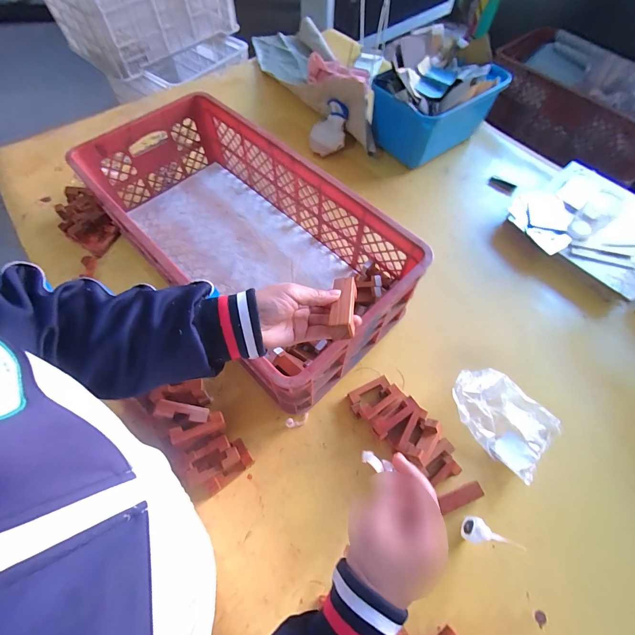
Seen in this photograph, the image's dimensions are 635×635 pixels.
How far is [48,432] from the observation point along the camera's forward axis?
7.44 inches

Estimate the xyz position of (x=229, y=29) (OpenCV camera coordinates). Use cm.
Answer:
(-35.4, -115.8, 128.2)

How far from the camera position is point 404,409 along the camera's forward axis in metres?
0.507

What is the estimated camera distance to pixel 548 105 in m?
1.068

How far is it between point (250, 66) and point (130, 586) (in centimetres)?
128.4

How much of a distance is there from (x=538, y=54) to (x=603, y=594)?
1.533 m

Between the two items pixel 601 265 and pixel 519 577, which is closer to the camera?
pixel 519 577

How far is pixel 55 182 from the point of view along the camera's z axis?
81.0cm

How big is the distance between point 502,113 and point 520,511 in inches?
51.09

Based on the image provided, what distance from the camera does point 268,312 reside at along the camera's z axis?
1.005 ft

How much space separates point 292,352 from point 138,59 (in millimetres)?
1283

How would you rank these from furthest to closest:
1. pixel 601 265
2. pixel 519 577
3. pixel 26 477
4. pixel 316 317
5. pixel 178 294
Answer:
pixel 601 265
pixel 519 577
pixel 316 317
pixel 178 294
pixel 26 477

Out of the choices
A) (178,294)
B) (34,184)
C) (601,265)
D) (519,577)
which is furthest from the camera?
(34,184)

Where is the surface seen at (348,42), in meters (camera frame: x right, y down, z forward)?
(0.113, -0.993, 1.153)

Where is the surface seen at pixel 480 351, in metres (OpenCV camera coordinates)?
(0.327, 0.068, 0.641)

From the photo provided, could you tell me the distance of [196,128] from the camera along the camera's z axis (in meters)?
0.737

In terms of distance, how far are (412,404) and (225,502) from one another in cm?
33.2

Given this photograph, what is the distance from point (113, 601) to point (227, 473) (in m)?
0.345

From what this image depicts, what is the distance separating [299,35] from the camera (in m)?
1.121

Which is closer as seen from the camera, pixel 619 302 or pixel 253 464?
pixel 253 464

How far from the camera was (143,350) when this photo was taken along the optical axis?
287 millimetres

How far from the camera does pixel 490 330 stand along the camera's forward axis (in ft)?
2.157

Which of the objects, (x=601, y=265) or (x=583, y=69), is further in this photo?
(x=583, y=69)
